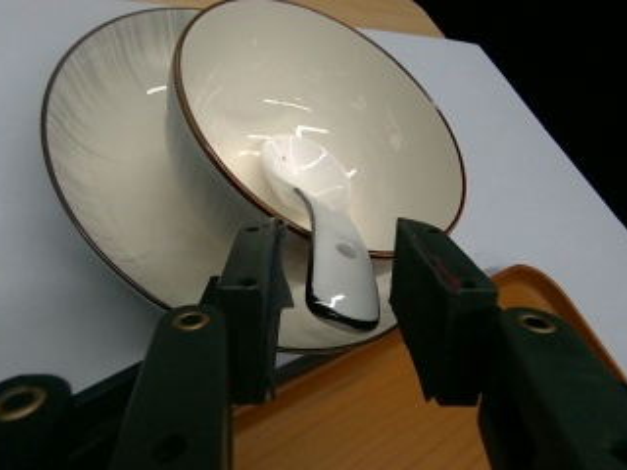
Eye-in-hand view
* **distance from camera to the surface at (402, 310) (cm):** 9.4
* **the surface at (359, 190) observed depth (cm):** 18.9
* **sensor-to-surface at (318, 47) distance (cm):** 18.4
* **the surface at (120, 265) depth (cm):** 13.6
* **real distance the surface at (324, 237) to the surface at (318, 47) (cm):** 11.9
